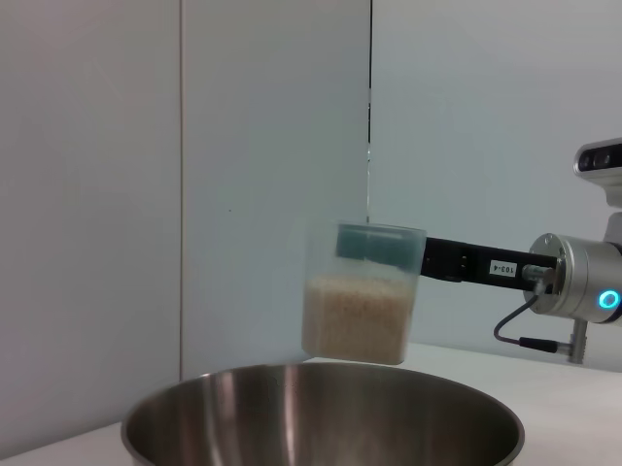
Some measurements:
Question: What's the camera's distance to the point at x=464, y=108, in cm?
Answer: 86.0 cm

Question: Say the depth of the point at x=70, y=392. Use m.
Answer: 0.541 m

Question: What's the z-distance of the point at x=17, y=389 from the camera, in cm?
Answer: 50.2 cm

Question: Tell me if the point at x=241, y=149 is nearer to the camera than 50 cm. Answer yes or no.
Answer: No

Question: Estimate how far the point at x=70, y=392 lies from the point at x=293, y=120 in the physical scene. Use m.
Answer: 0.437 m

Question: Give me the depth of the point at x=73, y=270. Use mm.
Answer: 539 mm

